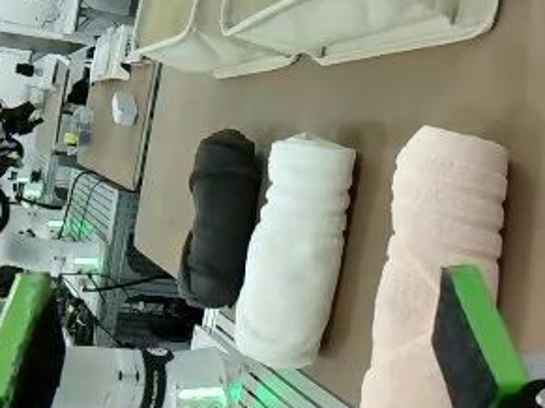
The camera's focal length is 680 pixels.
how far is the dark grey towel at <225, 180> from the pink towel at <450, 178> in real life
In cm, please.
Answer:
38.9 centimetres
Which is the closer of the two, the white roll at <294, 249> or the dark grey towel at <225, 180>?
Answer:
the white roll
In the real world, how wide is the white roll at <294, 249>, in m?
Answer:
0.081 metres
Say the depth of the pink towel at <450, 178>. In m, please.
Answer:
0.428 metres
